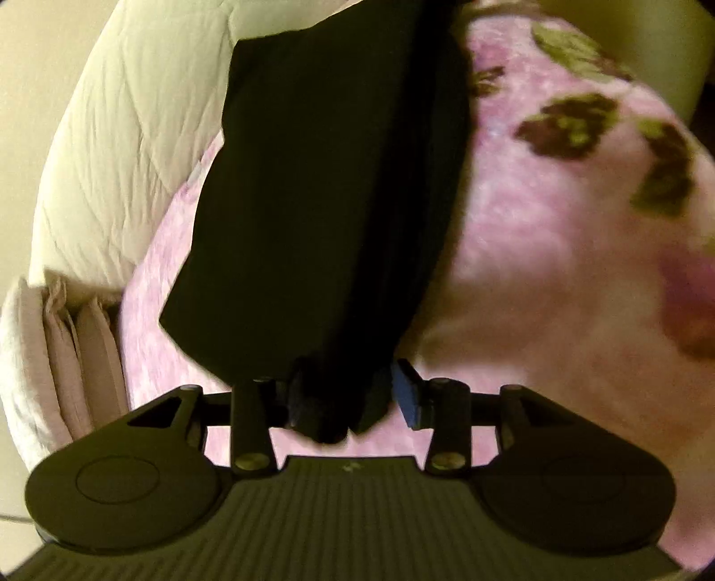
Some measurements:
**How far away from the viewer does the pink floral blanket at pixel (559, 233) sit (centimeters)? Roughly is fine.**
13 cm

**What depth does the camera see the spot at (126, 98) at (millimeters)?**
324 mm

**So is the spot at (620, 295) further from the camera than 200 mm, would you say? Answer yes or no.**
no

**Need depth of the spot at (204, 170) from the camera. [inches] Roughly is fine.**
16 in

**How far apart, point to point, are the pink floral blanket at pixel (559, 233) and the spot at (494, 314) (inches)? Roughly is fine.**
2 in

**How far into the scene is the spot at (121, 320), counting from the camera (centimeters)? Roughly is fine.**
62 cm

